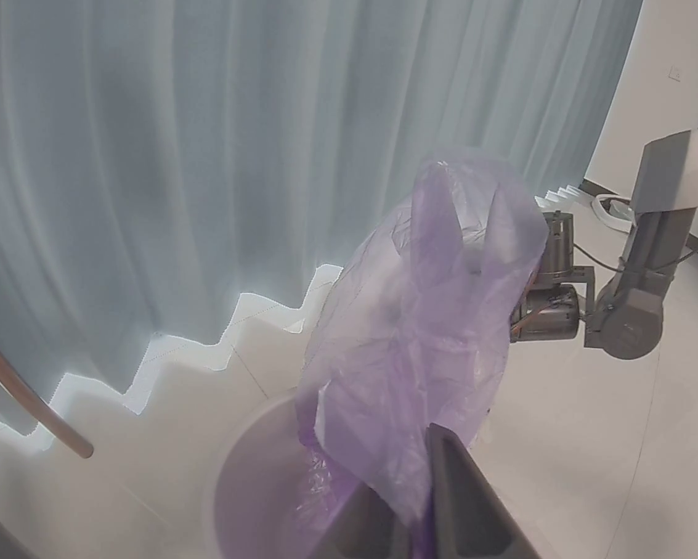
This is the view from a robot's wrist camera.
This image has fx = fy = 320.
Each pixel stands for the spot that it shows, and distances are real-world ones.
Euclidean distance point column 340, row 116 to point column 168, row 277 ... 16.4 in
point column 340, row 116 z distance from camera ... 22.7 in
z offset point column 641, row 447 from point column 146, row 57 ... 5.4 in
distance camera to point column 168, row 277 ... 19.4 in
